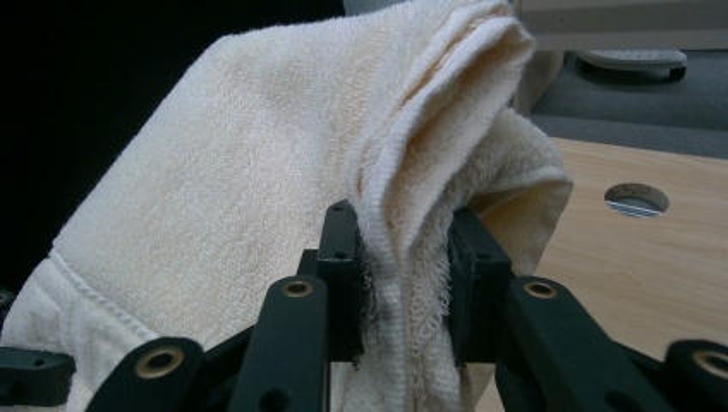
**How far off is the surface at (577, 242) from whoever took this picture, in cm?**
Somewhere near 32.5 centimeters.

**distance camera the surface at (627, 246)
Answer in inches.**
Roughly 12.2 inches from the viewpoint.

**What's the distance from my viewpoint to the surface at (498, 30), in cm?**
The surface at (498, 30) sits about 8.2 centimeters away.

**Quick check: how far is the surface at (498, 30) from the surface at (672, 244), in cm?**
approx 32.0 centimeters

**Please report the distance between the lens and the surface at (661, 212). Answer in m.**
The camera is 0.328 meters from the surface at (661, 212).

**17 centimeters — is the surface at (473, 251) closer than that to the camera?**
Yes.

